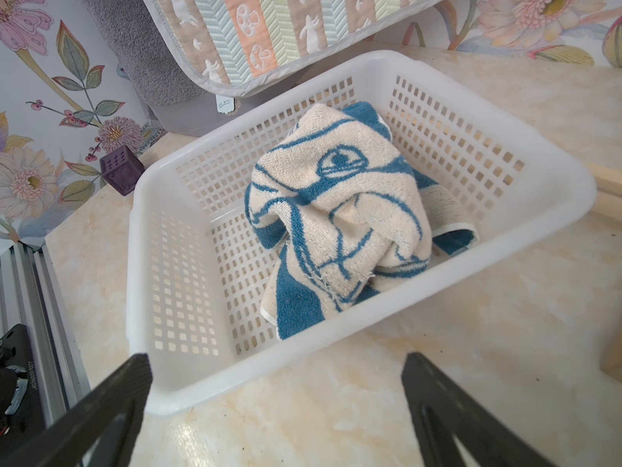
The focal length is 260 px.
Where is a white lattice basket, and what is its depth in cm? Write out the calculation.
Position in the image: (137, 291)
Opposite edges: (126, 312), (512, 115)
Apparent size = sqrt((512 - 126)**2 + (312 - 115)**2) = 433 px
Actual size ~ 35.3 cm
Distance from the camera = focal length * actual size / apparent size = 260 * 35.3 / 433 = 21.2 cm
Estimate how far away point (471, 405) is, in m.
0.068
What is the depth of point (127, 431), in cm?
8.3
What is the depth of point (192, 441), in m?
0.252
